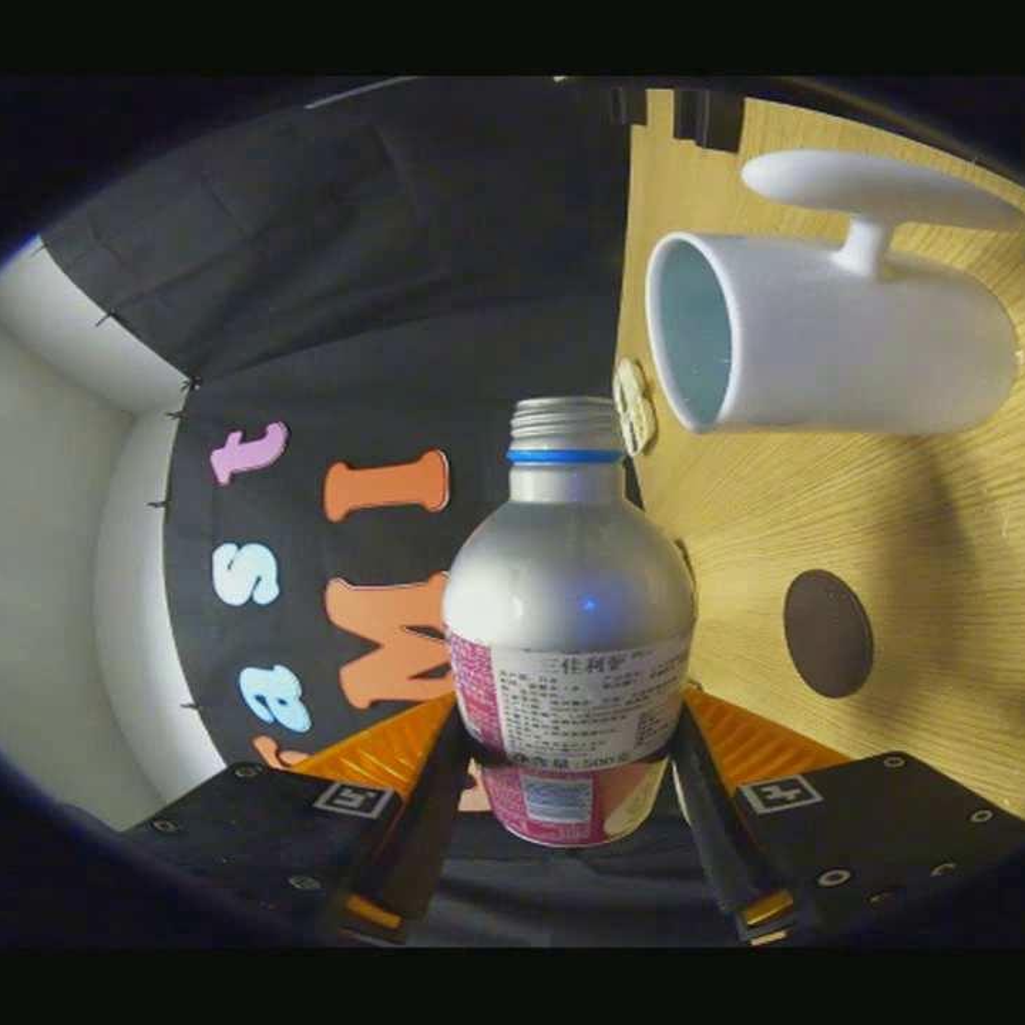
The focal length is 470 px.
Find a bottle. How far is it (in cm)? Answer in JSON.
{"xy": [571, 585], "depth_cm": 9.4}
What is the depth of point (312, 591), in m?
0.966
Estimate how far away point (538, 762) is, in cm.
10.2
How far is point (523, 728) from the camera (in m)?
0.100
